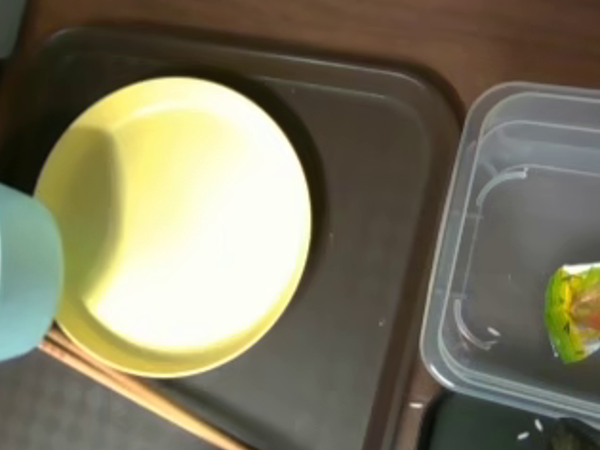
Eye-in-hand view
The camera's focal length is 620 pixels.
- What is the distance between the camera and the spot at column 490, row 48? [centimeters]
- 38.1 centimeters
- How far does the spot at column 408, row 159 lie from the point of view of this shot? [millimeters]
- 378 millimeters
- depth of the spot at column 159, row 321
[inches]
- 15.2 inches
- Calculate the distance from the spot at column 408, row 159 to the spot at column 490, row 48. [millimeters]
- 80 millimeters
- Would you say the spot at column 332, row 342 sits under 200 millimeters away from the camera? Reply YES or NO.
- NO
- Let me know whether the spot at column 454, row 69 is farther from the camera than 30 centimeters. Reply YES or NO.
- YES
